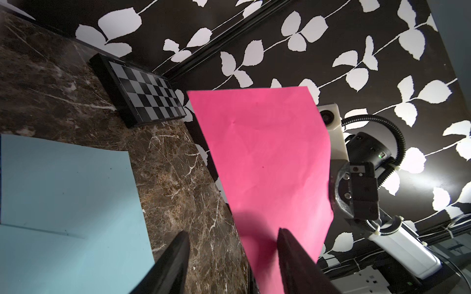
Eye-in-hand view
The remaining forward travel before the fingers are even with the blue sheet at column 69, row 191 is 9.1 cm.
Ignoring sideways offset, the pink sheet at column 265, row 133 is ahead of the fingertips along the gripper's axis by 4.0 cm.
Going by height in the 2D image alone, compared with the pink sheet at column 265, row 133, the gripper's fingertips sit lower.
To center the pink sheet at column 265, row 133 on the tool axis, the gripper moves 2.3 cm right and 4.3 cm up.
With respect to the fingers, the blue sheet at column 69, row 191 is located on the left.
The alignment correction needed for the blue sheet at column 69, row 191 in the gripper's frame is 19.6 cm left and 5.2 cm down.
